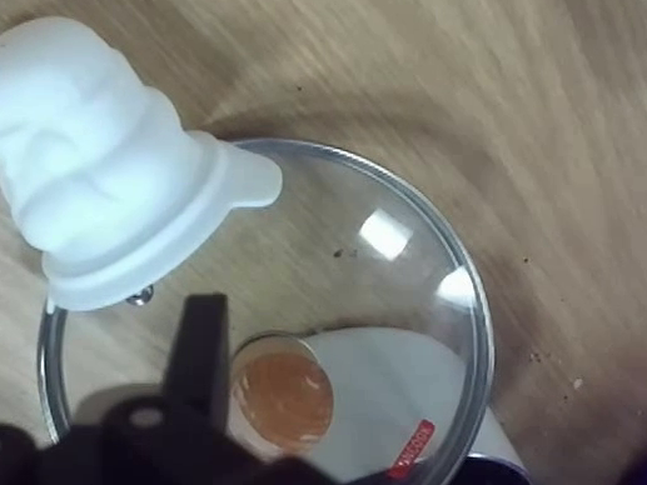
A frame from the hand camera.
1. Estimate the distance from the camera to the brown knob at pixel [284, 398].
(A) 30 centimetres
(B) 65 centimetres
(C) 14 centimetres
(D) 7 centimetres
A
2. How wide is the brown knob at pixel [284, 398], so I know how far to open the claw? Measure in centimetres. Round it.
3 centimetres
